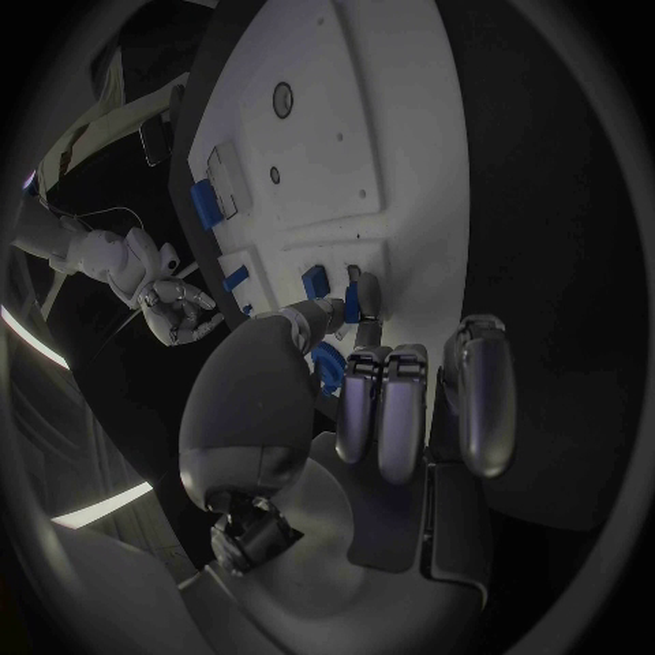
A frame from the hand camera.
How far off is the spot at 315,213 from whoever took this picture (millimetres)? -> 128 millimetres.
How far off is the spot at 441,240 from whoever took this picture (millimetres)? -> 88 millimetres.
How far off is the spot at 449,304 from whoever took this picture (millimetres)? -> 105 millimetres.
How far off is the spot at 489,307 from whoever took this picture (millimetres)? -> 92 millimetres.
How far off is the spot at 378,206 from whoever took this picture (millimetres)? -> 95 millimetres.
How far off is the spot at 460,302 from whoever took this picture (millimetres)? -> 98 millimetres.
